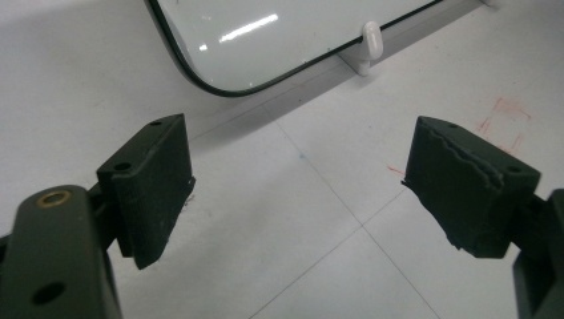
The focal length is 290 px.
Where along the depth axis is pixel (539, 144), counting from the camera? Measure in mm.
About 195 mm from the camera.
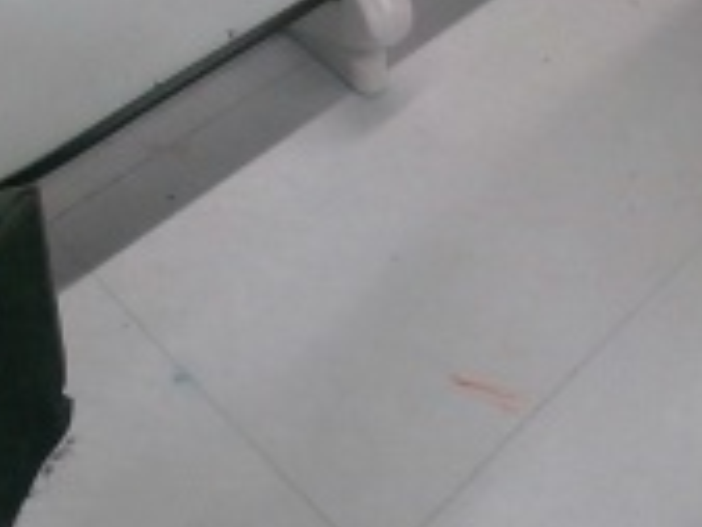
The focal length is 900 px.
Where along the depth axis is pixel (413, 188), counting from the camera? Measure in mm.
About 197 mm from the camera.
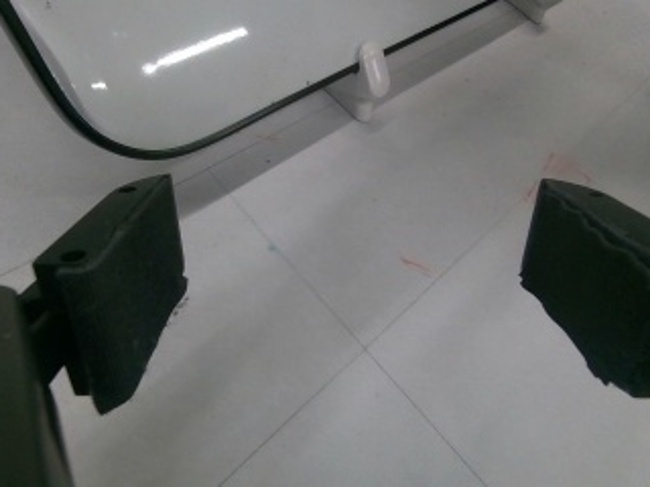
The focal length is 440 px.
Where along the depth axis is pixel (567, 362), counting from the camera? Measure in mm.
About 174 mm from the camera.
